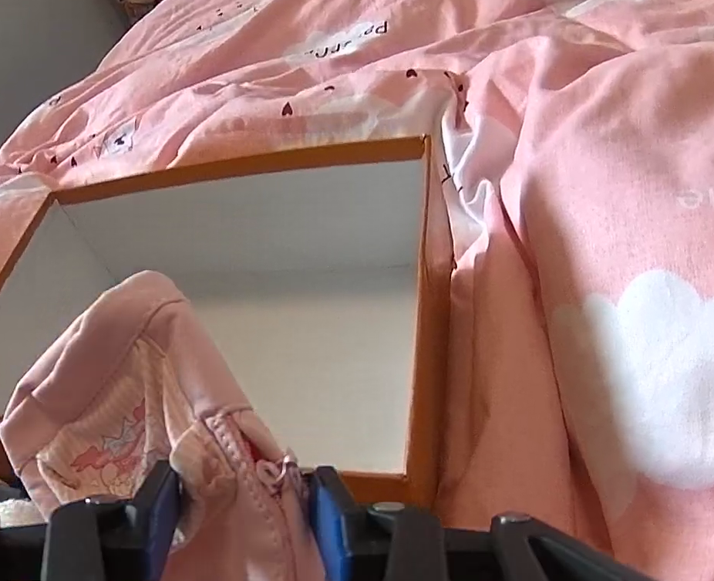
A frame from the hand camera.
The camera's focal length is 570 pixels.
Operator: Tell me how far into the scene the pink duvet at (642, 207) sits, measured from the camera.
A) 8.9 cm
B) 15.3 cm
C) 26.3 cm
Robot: C
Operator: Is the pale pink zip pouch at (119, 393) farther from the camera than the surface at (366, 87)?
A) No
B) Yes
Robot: A
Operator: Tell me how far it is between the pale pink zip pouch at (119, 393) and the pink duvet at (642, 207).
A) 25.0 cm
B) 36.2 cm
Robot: A
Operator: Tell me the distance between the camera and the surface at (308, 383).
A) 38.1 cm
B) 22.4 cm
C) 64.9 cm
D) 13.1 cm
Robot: A
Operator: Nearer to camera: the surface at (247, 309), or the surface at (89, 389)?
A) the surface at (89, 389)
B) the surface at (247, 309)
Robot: A
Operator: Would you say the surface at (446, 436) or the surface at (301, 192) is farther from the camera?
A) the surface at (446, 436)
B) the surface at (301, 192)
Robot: B
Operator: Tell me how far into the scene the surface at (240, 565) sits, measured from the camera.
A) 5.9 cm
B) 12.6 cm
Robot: B
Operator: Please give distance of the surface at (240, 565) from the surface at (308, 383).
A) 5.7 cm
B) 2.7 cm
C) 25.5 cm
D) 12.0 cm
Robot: C
